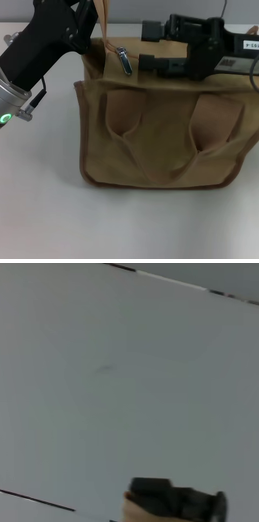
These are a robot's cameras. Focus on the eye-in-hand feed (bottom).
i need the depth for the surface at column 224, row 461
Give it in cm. approx. 81.2 centimetres
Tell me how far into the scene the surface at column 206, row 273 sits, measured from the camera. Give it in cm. approx. 79.4 centimetres
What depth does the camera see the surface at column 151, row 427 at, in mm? approx. 823 millimetres
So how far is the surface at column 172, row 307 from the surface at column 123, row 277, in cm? approx. 9.8 centimetres
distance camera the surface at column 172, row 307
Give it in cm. approx. 84.0 centimetres
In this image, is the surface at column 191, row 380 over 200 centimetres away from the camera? nope
